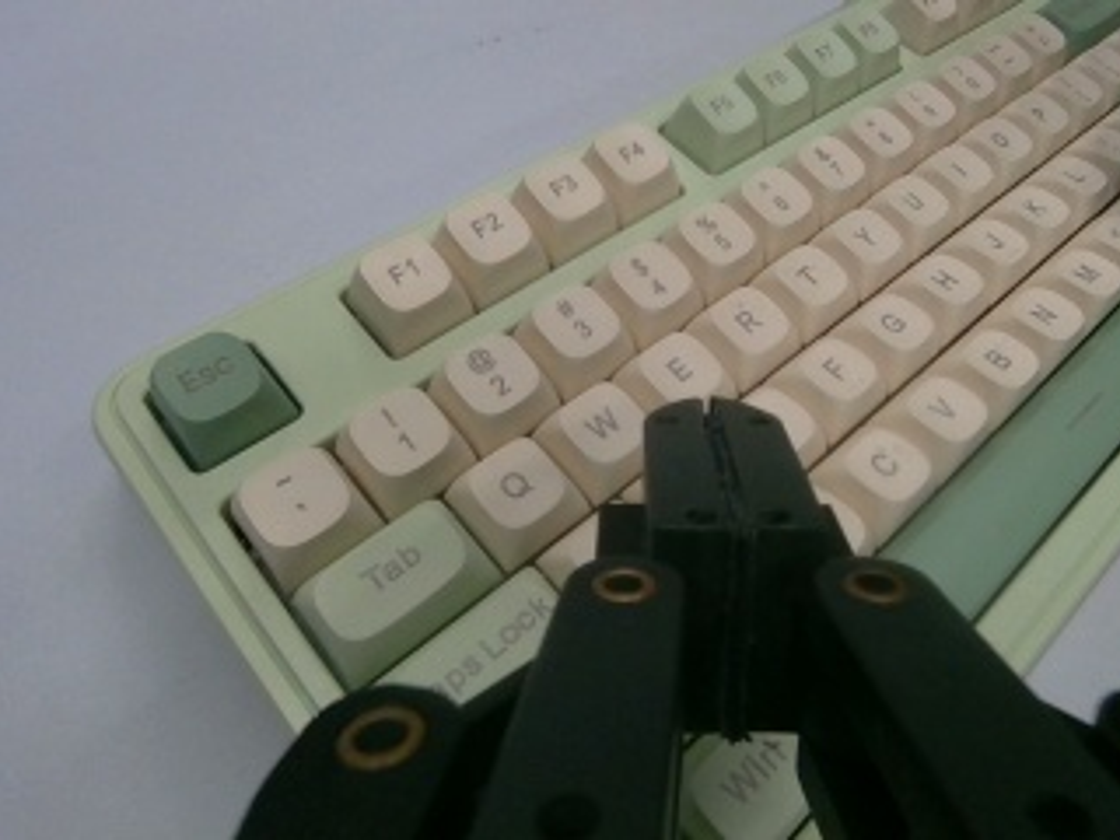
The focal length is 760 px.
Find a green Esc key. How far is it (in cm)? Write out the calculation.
Pixel: (215, 393)
Endpoints: (187, 344), (248, 446)
Size in the image = √((248 − 187)² + (446 − 344)²) = 119 px
Physical size ≈ 1.9 cm
Distance from the camera = focal length × physical size ÷ size in the image = 760 × 1.9 ÷ 119 = 12.1 cm
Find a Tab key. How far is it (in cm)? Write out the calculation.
Pixel: (397, 579)
Endpoints: (321, 645), (466, 536)
Size in the image = √((466 − 321)² + (645 − 536)²) = 181 px
Physical size ≈ 2.6 cm
Distance from the camera = focal length × physical size ÷ size in the image = 760 × 2.6 ÷ 181 = 10.9 cm
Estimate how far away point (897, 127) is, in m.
0.183
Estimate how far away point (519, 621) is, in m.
0.114
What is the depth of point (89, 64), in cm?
23.0
